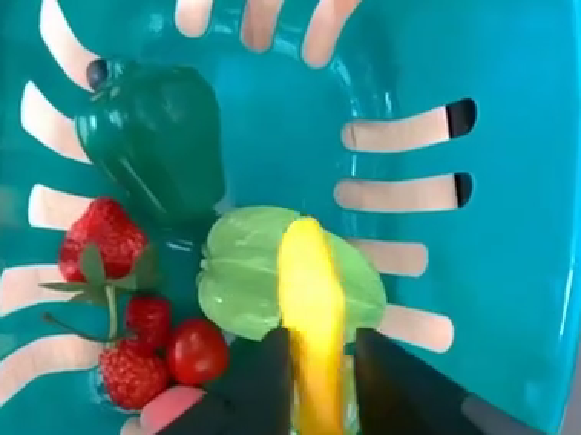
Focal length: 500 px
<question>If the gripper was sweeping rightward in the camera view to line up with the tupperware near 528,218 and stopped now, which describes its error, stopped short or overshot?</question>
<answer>stopped short</answer>
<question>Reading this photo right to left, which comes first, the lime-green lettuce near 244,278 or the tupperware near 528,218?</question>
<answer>the tupperware</answer>
